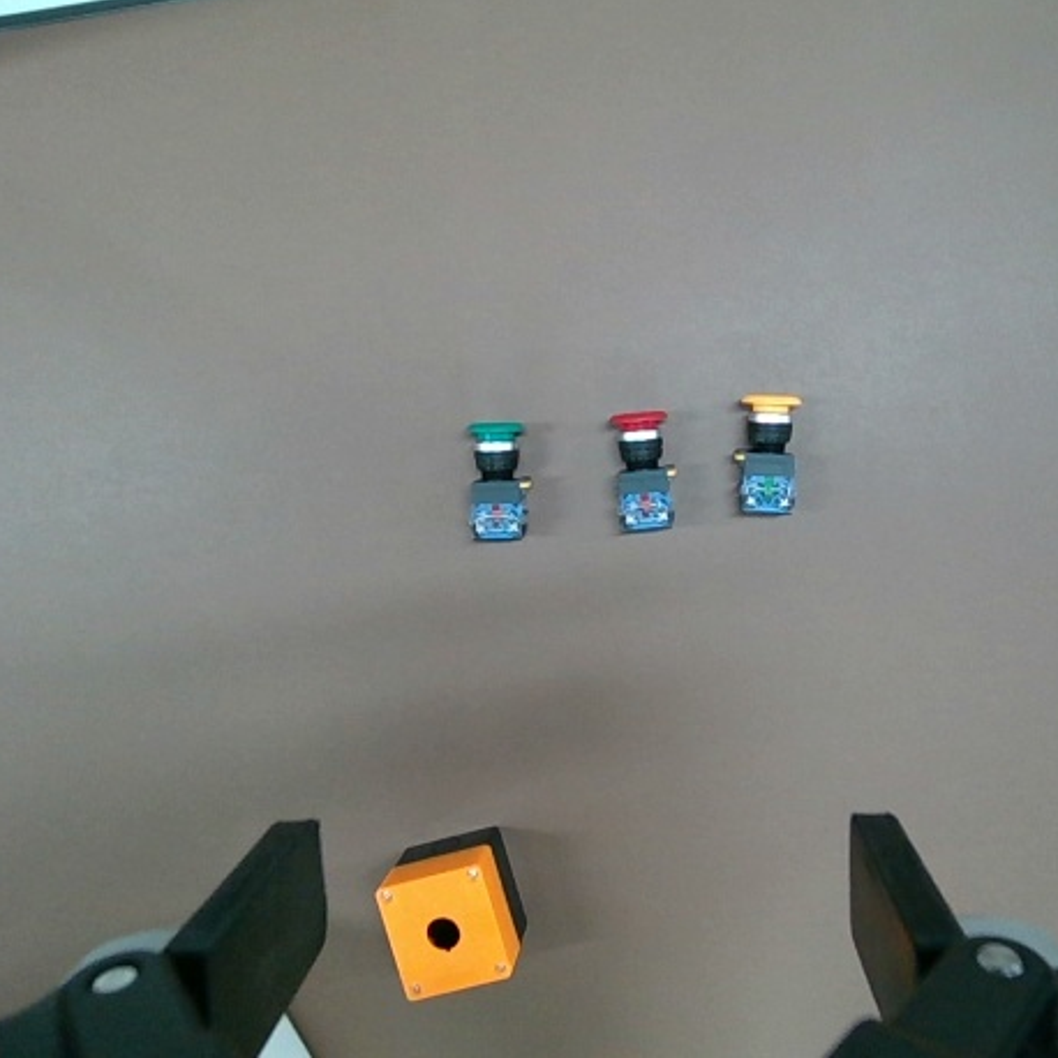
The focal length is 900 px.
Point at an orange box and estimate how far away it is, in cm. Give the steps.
Location: (451, 915)
Edge pixels: (383, 933), (515, 900)
Span in pixels = √((515 - 383)² + (933 - 900)²) = 136 px
Real span ≈ 8.7 cm
Distance = focal length × real span / span in pixels = 900 × 8.7 / 136 = 57.6 cm
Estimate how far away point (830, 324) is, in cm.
60.4
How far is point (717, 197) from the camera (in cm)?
60.1
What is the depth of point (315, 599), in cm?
63.0
